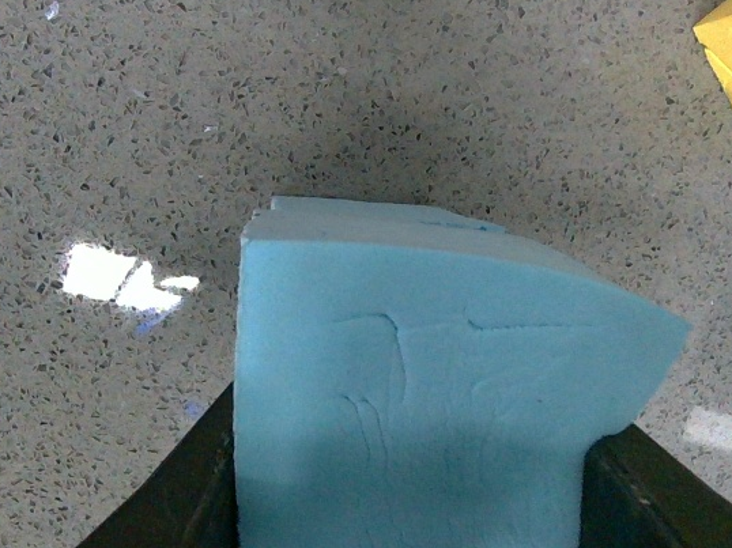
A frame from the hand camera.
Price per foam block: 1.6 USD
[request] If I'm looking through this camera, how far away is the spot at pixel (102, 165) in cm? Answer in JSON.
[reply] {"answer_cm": 17.1}
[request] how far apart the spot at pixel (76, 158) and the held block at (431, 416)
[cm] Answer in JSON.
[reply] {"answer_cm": 15.0}
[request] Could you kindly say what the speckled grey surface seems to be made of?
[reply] Polished stone or terrazzo
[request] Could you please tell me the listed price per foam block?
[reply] The listed price is 1.6 USD per foam block.
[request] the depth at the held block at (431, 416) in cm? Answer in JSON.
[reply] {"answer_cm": 7.2}
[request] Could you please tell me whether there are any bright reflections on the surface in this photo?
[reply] Yes, bright glare on the left
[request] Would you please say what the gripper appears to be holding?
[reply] A light blue block
